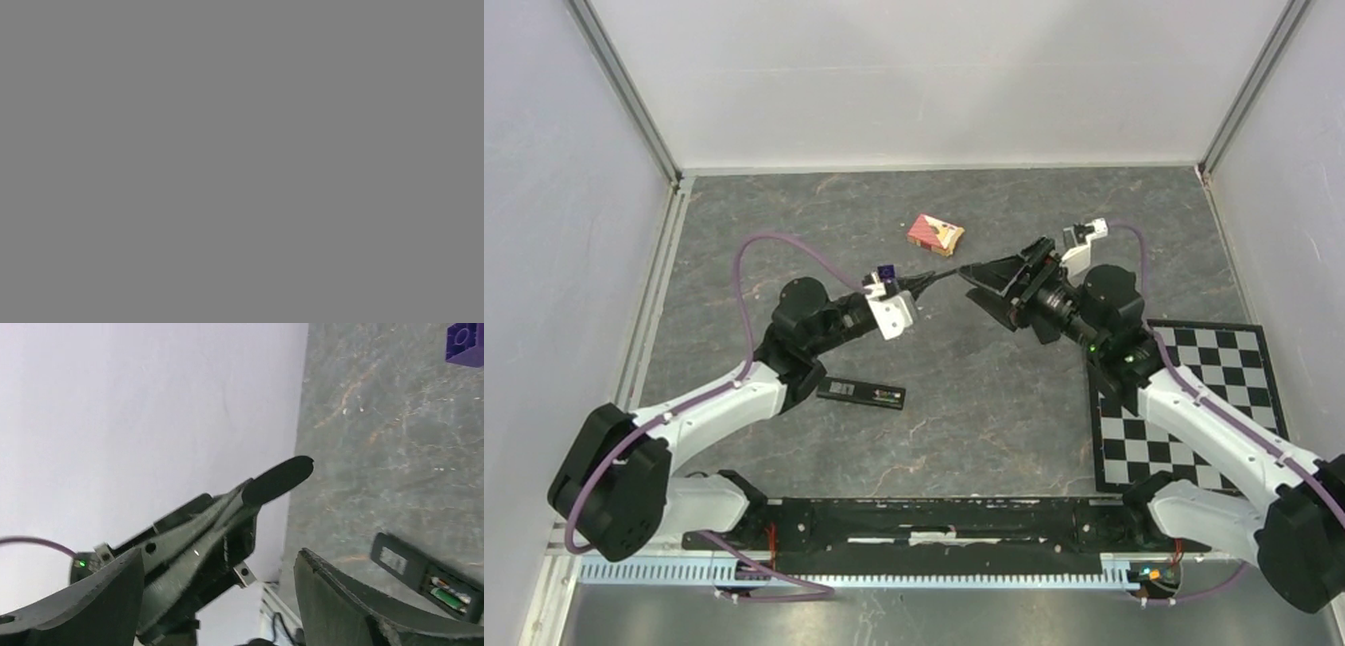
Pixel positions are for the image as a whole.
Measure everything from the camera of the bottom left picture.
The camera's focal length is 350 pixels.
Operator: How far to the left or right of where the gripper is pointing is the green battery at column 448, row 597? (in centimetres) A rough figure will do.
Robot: Just about 22 centimetres to the right.
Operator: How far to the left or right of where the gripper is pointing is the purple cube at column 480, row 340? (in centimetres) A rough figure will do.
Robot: Just about 22 centimetres to the right.
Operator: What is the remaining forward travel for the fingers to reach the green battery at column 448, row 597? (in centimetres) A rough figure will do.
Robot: Close to 7 centimetres.
